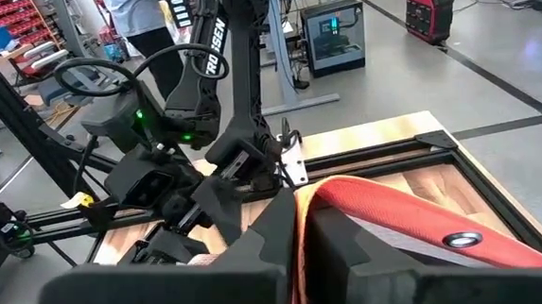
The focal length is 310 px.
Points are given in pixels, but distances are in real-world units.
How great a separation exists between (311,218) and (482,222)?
0.522m

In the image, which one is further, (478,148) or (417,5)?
(417,5)

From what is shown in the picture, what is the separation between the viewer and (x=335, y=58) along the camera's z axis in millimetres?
3175

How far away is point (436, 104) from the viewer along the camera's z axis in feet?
7.647

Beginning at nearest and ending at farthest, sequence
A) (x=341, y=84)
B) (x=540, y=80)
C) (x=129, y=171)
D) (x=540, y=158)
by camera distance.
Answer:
1. (x=129, y=171)
2. (x=540, y=158)
3. (x=540, y=80)
4. (x=341, y=84)

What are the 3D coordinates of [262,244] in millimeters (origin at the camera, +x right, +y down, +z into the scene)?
(-2, 20, 66)

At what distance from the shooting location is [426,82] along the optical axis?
2619 mm

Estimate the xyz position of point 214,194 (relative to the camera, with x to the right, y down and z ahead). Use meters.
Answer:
(-0.057, 0.043, 0.307)

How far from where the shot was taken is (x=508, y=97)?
2.183 m

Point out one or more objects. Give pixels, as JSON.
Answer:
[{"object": "metal eyelet", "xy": [461, 239]}, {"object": "person", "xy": [134, 9]}]

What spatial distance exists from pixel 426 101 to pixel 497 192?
212.2 cm

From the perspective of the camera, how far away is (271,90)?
318.0 centimetres

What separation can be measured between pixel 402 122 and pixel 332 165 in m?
0.226

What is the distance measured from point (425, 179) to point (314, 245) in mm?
578

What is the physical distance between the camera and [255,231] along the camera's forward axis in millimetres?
72

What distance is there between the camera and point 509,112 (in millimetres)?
2050

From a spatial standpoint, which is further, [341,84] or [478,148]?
[341,84]

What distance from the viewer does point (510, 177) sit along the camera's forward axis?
161.2cm
